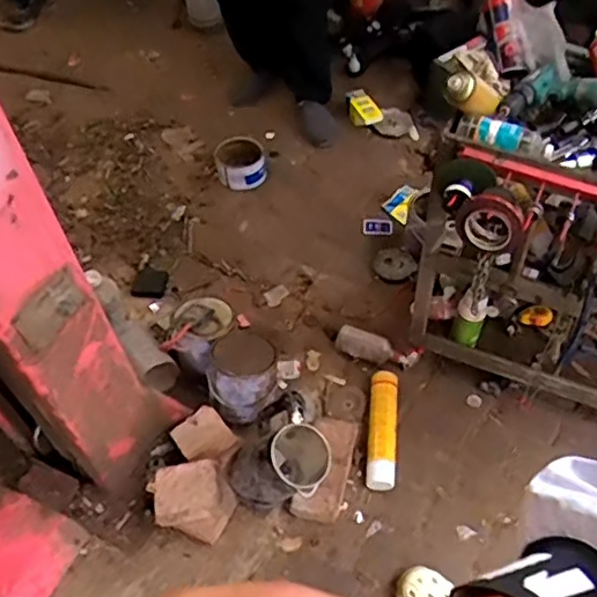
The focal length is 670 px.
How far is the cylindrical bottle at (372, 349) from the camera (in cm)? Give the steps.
Endpoints: (336, 335), (417, 362)
Real size ≈ 22.1 cm
Size in the image = sqrt((417 - 336)^2 + (362 - 335)^2) = 85 px
Depth = focal length * real size / size in the image = 670 * 22.1 / 85 = 174.2 cm
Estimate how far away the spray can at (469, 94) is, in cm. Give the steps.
Endpoints: (446, 80), (497, 109)
Real size ≈ 10.2 cm
Size in the image = sqrt((497 - 446)^2 + (109 - 80)^2) = 59 px
Depth = focal length * real size / size in the image = 670 * 10.2 / 59 = 115.8 cm
